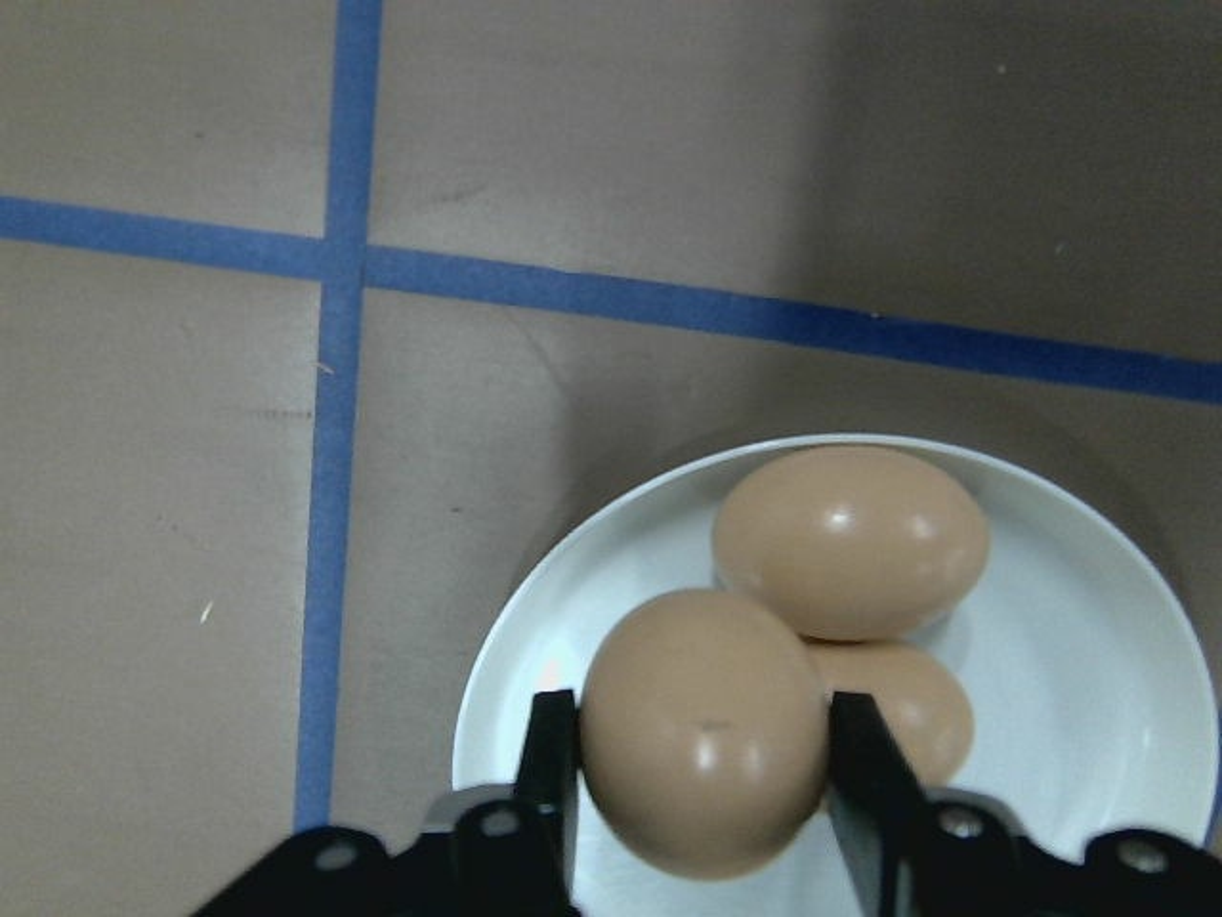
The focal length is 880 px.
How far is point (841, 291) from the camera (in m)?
0.202
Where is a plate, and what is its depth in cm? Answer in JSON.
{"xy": [1117, 671], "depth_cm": 21.3}
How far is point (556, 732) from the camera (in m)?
0.136
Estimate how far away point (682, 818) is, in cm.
13.5
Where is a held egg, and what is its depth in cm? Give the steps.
Position in the image: (705, 749)
Opposite edges: (703, 591), (703, 875)
Span in pixels = 875 − 591 = 284 px
True span ≈ 4.5 cm
Depth = focal length × true span ÷ span in pixels = 880 × 4.5 ÷ 284 = 13.9 cm
